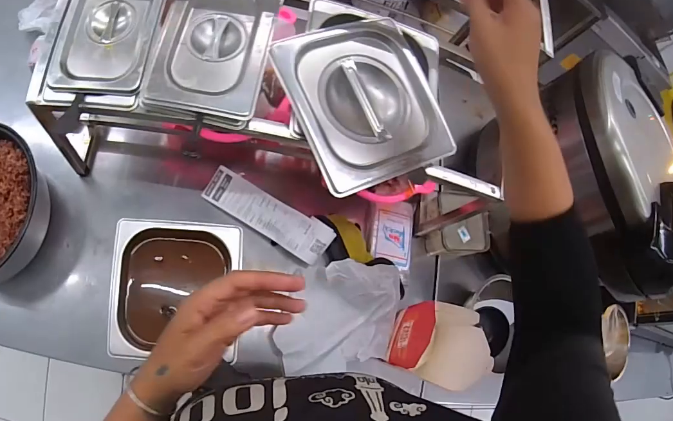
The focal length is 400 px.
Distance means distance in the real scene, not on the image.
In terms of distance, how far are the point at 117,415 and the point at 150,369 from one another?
0.205ft

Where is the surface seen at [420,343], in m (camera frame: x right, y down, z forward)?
(0.117, 0.172, 0.502)

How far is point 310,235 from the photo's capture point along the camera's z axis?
1.880ft

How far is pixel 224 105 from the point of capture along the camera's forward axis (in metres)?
0.36

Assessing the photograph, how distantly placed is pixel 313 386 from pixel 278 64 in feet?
1.02

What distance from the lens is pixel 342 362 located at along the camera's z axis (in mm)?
570

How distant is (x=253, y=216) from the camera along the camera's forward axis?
22.70 inches

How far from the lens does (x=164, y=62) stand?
35.2cm

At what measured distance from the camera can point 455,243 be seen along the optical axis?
25.25 inches

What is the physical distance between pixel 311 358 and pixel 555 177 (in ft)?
1.39

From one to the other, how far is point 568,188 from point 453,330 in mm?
343

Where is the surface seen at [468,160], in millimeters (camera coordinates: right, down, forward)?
(264, -103, 755)

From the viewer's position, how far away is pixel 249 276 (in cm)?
29.8

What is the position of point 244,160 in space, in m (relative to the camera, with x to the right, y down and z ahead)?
(-0.165, -0.093, 0.706)

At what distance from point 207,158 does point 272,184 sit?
130 mm

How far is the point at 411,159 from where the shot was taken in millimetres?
428

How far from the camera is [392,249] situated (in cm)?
63.9

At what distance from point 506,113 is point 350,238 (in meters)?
0.36
